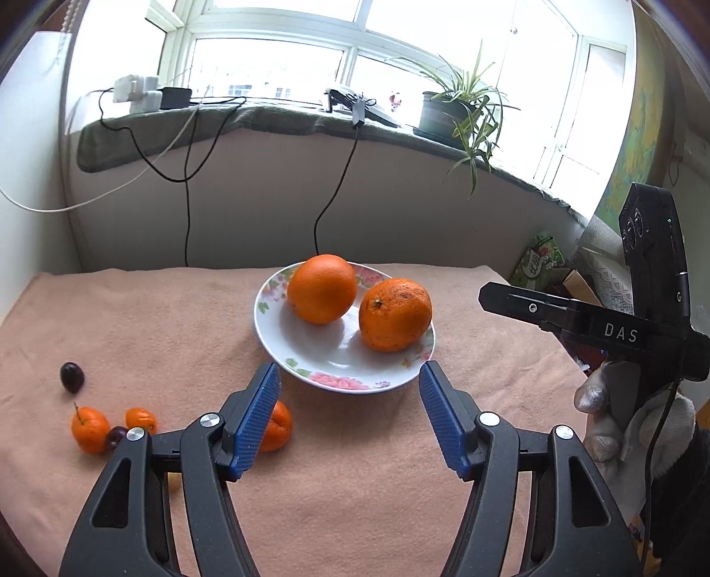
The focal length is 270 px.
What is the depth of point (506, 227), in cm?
65.8
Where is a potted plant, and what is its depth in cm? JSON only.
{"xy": [461, 116], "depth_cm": 42.6}
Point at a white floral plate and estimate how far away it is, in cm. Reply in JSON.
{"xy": [310, 355], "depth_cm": 24.3}
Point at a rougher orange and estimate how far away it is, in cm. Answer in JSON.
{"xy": [395, 314], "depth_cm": 23.3}
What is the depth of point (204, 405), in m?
0.185
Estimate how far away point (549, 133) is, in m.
1.306
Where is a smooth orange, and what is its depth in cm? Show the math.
Pixel: (321, 289)
Edge pixels: (301, 319), (343, 259)
Span in pixels = √((343 − 301)² + (319 − 259)²) = 73 px
Actual span ≈ 7.0 cm
Distance from the camera = focal length × actual span / span in pixels = 270 × 7.0 / 73 = 25.9 cm
